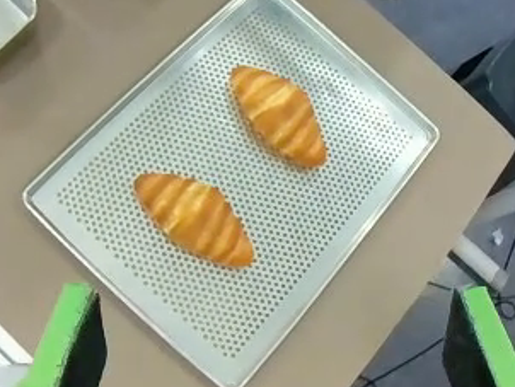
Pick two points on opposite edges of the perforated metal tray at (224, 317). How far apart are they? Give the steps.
Real size ≈ 30.7 cm
Edge pixels: (136, 86), (338, 267)
Size in the image = √((338 - 136)² + (267 - 86)²) = 271 px
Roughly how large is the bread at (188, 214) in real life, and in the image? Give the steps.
Real size ≈ 12.5 cm
Edge pixels: (137, 194), (248, 238)
Size in the image = √((248 - 137)² + (238 - 194)²) = 119 px
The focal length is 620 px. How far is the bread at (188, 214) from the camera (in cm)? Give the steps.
Depth = focal length · real size / size in the image = 620 · 12.5 / 119 = 65.1 cm
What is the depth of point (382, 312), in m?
0.676
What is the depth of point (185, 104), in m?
0.704
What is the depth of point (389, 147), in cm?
74.6
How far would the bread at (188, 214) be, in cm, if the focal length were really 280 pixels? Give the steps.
Depth = focal length · real size / size in the image = 280 · 12.5 / 119 = 29.4 cm
